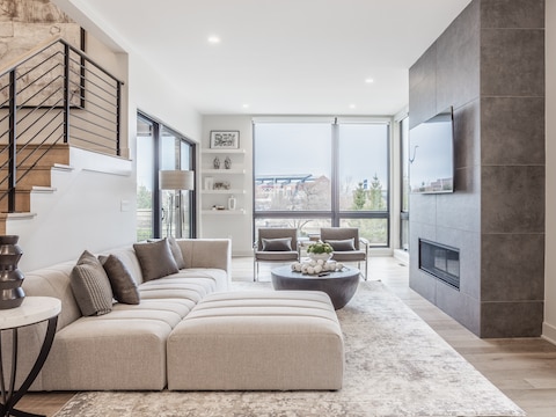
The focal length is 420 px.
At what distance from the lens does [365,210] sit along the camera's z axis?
8.53 metres

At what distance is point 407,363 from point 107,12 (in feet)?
12.9

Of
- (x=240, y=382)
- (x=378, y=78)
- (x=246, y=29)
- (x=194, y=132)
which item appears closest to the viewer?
(x=240, y=382)

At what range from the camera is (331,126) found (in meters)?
8.55

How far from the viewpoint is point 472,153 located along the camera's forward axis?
3625 millimetres

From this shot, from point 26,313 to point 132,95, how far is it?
10.8 feet

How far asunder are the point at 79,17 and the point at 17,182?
1.68 metres

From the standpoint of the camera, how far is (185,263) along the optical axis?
15.8 ft

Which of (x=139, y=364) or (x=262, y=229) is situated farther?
(x=262, y=229)

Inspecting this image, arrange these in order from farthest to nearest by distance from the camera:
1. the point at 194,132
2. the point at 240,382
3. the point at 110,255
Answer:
the point at 194,132 > the point at 110,255 > the point at 240,382

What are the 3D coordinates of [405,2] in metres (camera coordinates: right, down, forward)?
(1.13, -1.81, 3.63)

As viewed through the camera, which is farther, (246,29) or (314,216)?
(314,216)

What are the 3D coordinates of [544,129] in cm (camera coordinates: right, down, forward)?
(224, -67, 343)

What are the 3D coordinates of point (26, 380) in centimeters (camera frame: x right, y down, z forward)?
(-135, 92, 228)

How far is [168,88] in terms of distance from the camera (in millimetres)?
6122

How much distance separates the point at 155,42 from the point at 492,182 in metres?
3.71

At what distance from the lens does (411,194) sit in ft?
17.7

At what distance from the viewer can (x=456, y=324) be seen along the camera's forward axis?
3.85 meters

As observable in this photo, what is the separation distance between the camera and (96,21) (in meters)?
3.95

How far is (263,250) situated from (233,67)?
8.65ft

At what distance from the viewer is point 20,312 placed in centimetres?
207

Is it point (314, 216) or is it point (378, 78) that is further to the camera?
point (314, 216)

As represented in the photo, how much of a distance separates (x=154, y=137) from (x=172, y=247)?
2.00 m
